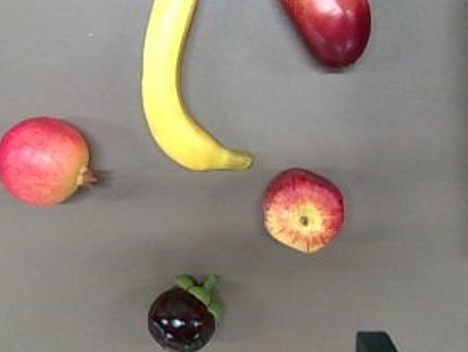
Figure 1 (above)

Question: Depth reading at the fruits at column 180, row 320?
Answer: ~53.9 cm.

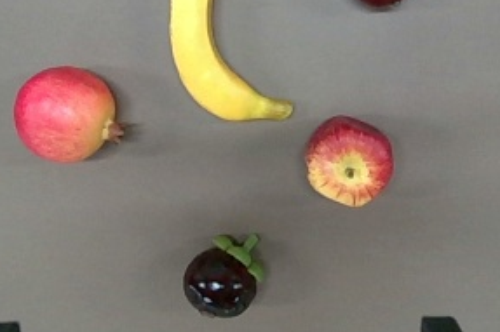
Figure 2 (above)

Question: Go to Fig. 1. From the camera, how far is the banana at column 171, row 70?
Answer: ~53.5 cm.

